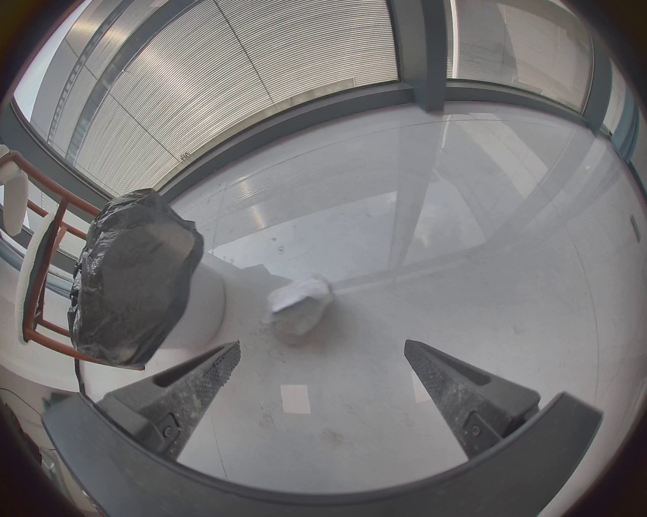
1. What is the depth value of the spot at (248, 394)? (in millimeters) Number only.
242
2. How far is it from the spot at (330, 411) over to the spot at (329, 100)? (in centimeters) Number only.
74.3
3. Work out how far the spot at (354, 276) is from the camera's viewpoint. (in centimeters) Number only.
27.0
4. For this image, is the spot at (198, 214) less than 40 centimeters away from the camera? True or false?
false
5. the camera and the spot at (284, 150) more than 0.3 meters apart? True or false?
true
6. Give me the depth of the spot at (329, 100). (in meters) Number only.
0.425
